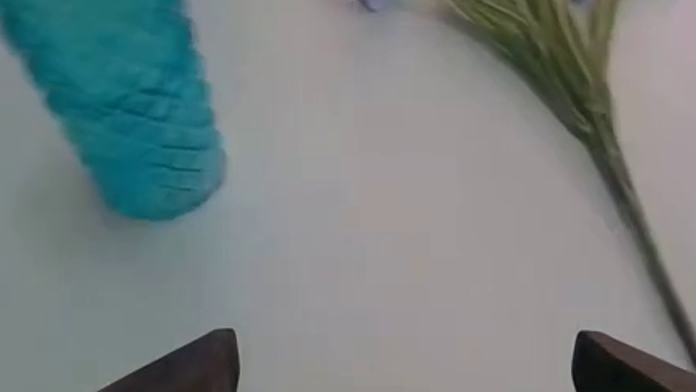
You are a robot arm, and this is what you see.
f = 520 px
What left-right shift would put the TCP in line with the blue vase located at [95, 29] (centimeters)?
left by 8.2
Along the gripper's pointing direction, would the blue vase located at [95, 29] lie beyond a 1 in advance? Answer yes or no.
yes
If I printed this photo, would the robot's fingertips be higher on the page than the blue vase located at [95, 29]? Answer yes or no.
no
